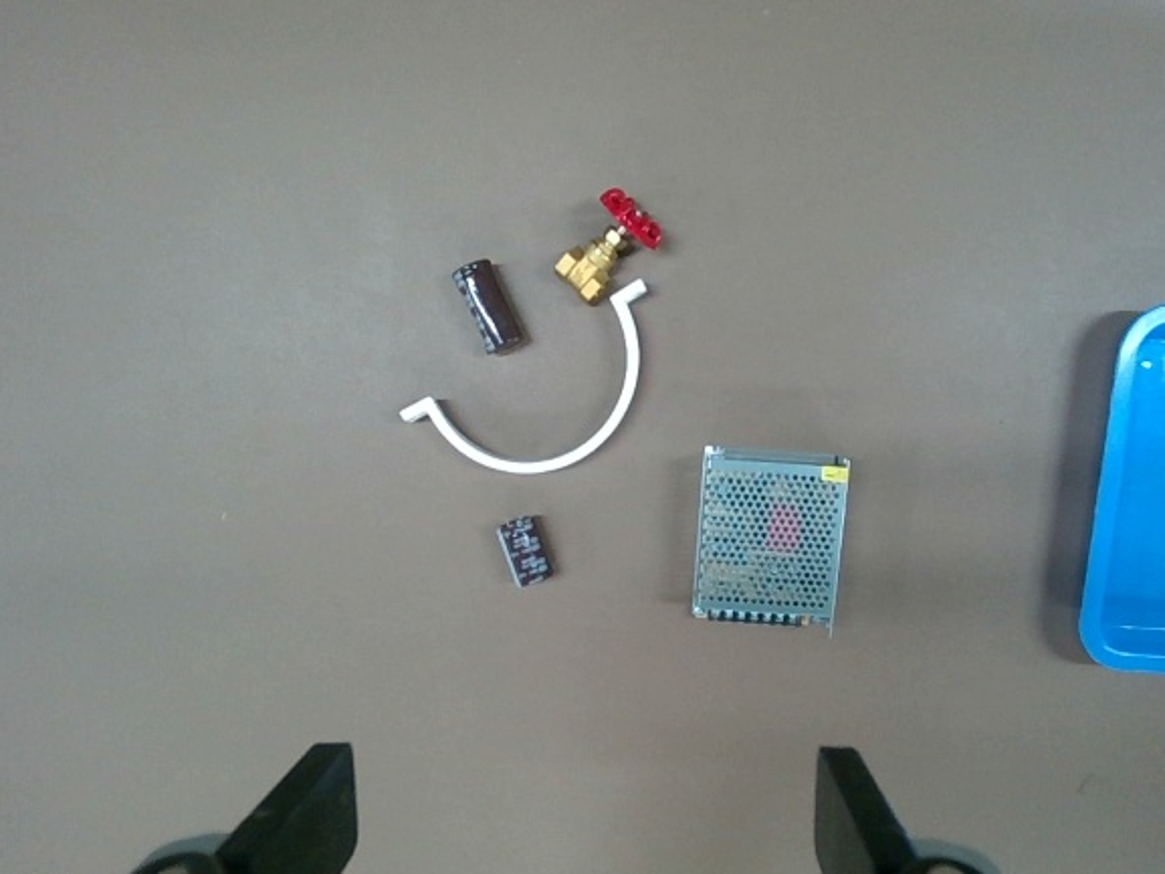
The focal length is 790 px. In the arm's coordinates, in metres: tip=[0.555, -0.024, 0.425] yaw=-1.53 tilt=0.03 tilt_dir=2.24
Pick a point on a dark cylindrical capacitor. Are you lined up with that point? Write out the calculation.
Dark cylindrical capacitor: at (477, 281)
Going straight down, the gripper lands at: (633, 516)
Gap right in the image ≈ -0.104 m
Gap up in the image ≈ 0.171 m
Image right, in the arm's axes = (cos(yaw), sin(yaw)) = (cos(-1.53), sin(-1.53)) = (0.041, -0.999)
Image up, in the arm's axes = (-sin(yaw), cos(yaw)) = (0.999, 0.041)
Move = gap right · image right + gap up · image up = -0.104 · (0.041, -0.999) + 0.171 · (0.999, 0.041) = (0.167, 0.111) m
New position = tip + move = (0.555, -0.024) + (0.167, 0.111) = (0.722, 0.087) m
Distance to move = √(0.167² + 0.111²) = 0.201 m
Lined up (within 0.02 m)? 0.201 ≥ 0.02, so no
